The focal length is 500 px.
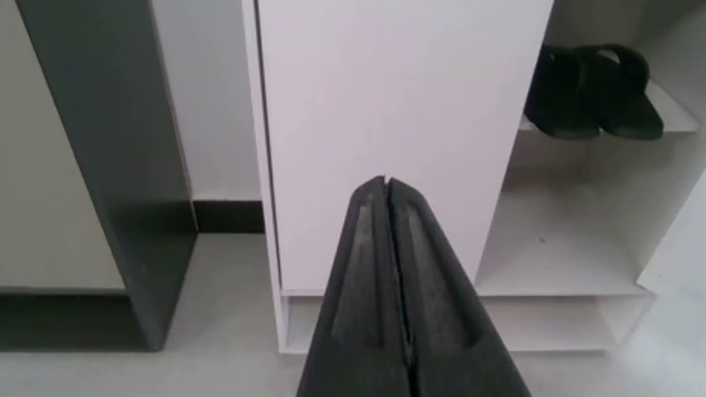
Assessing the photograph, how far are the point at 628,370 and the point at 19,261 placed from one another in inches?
34.69

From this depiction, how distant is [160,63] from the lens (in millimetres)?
753

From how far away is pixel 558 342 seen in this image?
2.548 ft

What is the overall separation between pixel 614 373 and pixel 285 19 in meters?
0.707

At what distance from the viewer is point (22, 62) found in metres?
0.457

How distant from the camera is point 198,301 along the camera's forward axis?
0.832m

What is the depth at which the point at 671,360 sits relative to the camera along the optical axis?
0.789 metres

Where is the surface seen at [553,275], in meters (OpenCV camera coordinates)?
(0.282, 0.108, 0.709)

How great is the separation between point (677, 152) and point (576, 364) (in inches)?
14.01

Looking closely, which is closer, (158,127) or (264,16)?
(264,16)

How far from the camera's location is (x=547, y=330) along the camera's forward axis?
79.0 cm

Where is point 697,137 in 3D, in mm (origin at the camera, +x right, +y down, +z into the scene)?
(399, -71, 587)

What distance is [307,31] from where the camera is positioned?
0.455 meters

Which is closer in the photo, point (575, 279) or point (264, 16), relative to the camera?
point (264, 16)

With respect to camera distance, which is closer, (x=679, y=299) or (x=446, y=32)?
(x=446, y=32)

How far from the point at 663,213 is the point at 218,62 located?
2.150 feet

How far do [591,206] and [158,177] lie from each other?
2.208 ft

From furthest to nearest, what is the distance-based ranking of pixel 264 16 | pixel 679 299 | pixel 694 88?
pixel 679 299, pixel 694 88, pixel 264 16

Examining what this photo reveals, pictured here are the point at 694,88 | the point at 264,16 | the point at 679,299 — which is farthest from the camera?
the point at 679,299

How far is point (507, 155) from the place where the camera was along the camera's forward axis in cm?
54.3

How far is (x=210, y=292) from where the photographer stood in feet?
2.778

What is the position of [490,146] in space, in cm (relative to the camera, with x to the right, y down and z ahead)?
(14.5, -5.5, 53.7)

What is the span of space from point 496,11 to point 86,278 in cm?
57.5
